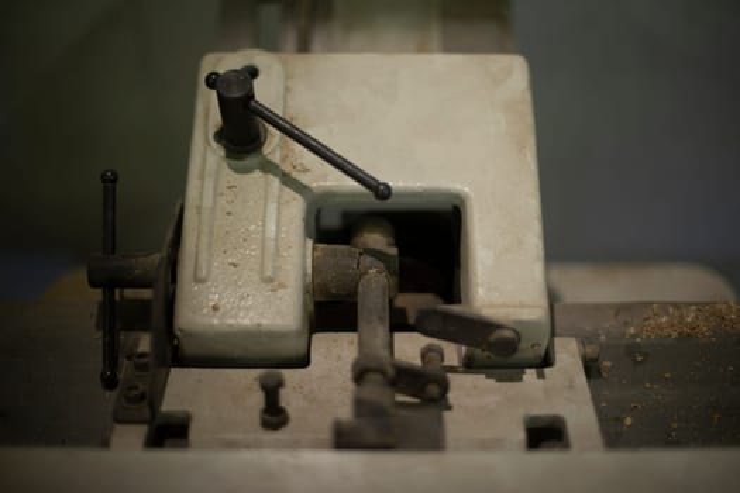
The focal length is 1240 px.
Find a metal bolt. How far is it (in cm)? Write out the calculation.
Pixel: (272, 400)
Opposite edges: (271, 371), (274, 428)
Span in the image = √((274 − 271)² + (428 − 371)²) = 57 px
Physical span ≈ 4.1 cm
Distance = focal length × physical span / span in the image = 1240 × 4.1 / 57 = 89.2 cm
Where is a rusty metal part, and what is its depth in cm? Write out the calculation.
Pixel: (374, 347)
Opposite edges: (372, 271), (374, 414)
Span in the image = √((374 − 372)² + (414 − 271)²) = 143 px
Physical span ≈ 10.1 cm
Distance = focal length × physical span / span in the image = 1240 × 10.1 / 143 = 87.6 cm
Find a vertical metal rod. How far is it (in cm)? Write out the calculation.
Pixel: (109, 290)
Opposite edges: (109, 169), (109, 389)
Span in the image = 389 − 169 = 220 px
Physical span ≈ 16.5 cm
Distance = focal length × physical span / span in the image = 1240 × 16.5 / 220 = 93.0 cm
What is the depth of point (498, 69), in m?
0.985
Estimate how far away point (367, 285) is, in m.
0.910
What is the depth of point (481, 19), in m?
1.112
